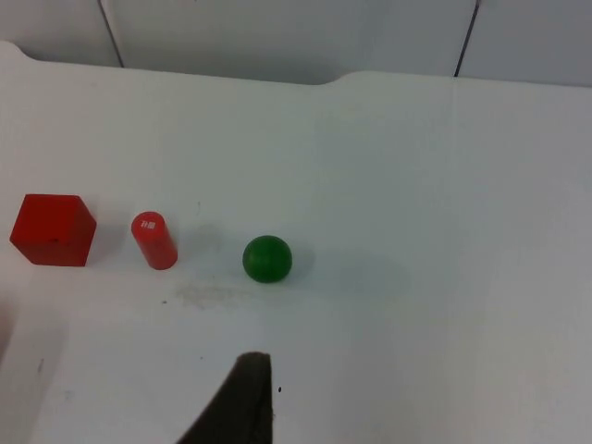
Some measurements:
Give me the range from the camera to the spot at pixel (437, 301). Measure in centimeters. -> 51.0 centimeters
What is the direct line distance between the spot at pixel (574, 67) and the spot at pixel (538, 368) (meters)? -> 0.346 meters
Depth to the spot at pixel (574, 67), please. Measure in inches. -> 24.5 inches
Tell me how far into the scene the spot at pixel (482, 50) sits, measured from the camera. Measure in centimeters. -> 61.6 centimeters
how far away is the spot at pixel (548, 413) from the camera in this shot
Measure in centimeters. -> 45.7 centimeters
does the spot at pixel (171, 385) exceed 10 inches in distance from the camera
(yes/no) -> Yes
